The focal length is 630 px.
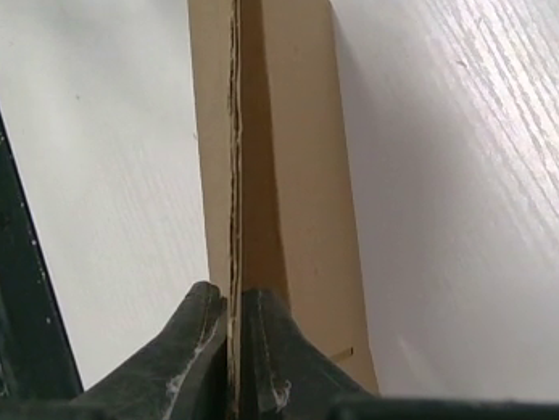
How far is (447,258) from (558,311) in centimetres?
5.7

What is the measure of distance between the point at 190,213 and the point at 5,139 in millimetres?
177

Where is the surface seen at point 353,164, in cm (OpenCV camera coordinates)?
(4.1, -2.5, 35.6)

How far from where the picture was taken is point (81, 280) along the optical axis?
426mm

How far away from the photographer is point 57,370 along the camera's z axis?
0.426 m

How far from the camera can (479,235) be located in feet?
1.070

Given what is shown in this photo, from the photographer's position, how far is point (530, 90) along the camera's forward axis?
1.060ft

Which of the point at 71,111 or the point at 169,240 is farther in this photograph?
the point at 71,111

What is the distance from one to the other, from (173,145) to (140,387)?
334 millimetres

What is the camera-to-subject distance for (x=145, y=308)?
0.403m

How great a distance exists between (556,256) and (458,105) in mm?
91

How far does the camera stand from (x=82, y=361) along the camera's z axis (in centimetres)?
42.0

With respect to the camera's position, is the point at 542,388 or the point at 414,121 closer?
the point at 542,388

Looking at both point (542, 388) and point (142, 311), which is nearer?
point (542, 388)

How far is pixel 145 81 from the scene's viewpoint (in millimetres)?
420

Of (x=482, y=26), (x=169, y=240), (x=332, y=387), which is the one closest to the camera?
(x=332, y=387)

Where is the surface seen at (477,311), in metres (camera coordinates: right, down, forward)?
(0.099, 0.051, 0.323)

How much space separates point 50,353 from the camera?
1.410 ft

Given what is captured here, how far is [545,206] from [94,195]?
0.921ft

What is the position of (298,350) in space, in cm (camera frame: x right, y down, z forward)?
(0.3, 2.2, 10.0)

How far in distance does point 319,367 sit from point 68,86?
403 millimetres

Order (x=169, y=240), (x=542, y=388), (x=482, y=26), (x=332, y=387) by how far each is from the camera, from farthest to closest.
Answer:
1. (x=169, y=240)
2. (x=482, y=26)
3. (x=542, y=388)
4. (x=332, y=387)

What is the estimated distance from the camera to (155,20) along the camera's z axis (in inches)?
16.58
